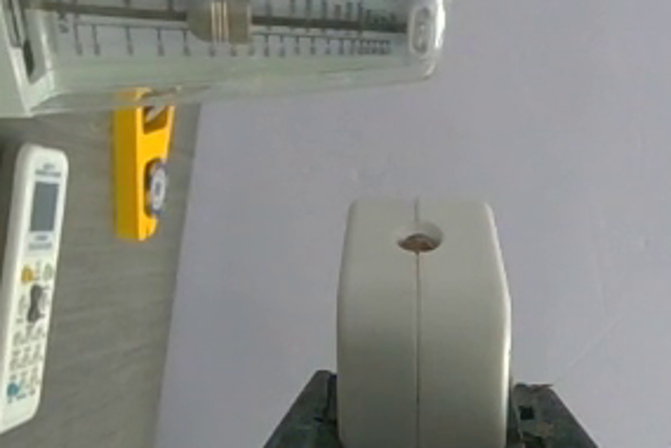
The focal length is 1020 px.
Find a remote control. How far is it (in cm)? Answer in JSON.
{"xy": [36, 173], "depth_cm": 45.6}
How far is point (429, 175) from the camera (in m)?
0.866
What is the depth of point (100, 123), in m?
0.593
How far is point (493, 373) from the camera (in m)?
0.122
